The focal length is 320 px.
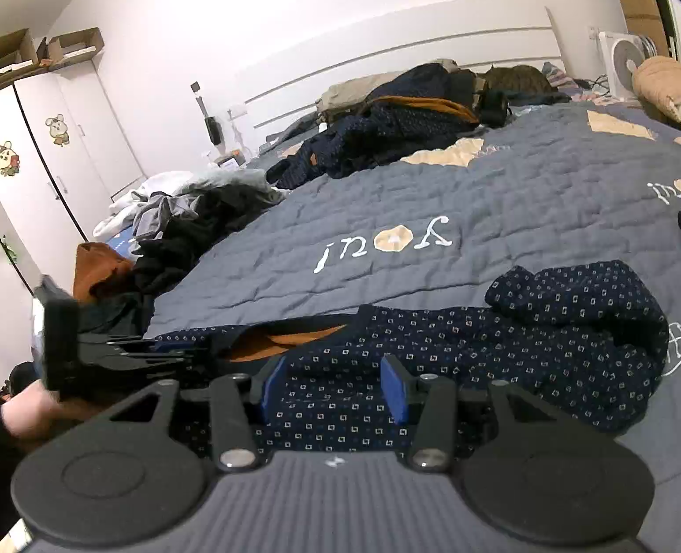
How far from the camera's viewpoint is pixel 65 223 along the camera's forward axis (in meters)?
1.506

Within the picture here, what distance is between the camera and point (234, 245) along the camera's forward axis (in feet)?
2.139

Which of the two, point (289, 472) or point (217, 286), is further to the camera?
point (217, 286)

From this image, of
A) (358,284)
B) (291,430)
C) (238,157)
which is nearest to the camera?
(291,430)

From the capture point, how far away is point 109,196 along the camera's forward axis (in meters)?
1.864

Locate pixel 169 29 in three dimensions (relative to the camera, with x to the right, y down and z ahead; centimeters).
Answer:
(-108.9, -160.9, 144.3)

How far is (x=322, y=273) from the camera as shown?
18.02 inches

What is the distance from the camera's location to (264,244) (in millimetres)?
604

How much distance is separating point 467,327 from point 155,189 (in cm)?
122.4

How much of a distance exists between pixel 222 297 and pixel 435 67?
2.929 ft

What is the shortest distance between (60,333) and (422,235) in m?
0.433

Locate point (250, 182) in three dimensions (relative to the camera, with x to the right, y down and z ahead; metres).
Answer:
(-0.217, -0.229, 0.750)

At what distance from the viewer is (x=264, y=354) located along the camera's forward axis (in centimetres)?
34.4

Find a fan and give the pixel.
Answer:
[624, 59]

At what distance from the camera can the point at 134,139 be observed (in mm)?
1996

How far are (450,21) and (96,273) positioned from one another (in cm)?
170.4

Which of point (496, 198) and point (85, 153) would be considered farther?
point (85, 153)

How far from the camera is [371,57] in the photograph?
1.358 metres
